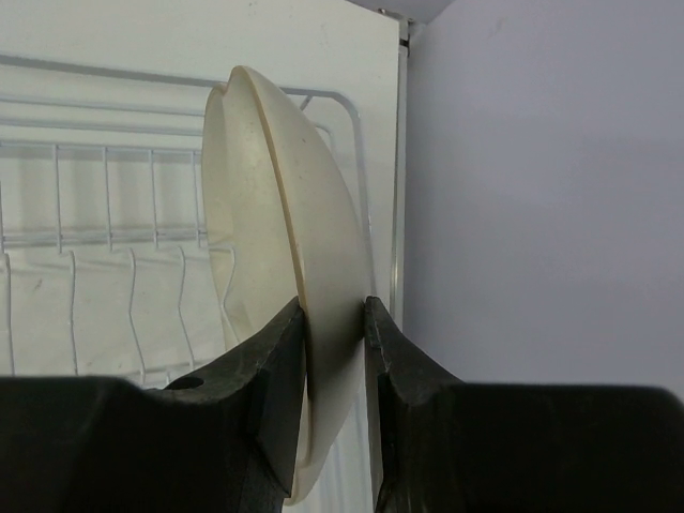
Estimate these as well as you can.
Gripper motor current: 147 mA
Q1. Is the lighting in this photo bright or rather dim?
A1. The lighting is rather dim, with a greyish cast over the pale surfaces.

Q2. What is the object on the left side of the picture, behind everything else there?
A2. It is a white wire rack with a row of upright prongs.

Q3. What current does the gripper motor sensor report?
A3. The gripper motor current is 147 mA.

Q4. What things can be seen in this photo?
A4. A pair of black gripper fingers, a cream-coloured dish, a white wire rack and pale flat surfaces around them.

Q5. Please identify which of point (380, 170) and point (165, 120) is nearest the camera.
A5. Point (165, 120)

